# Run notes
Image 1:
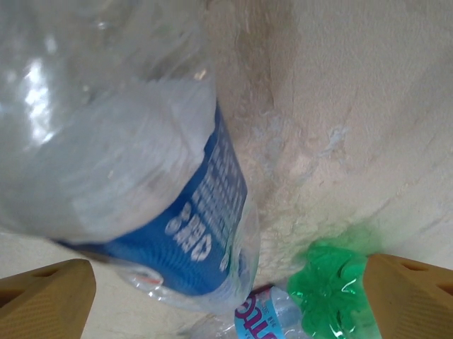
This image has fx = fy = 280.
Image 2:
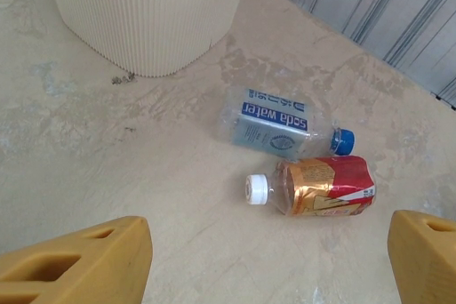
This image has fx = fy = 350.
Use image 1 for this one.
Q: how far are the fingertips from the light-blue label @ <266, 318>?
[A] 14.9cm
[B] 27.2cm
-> A
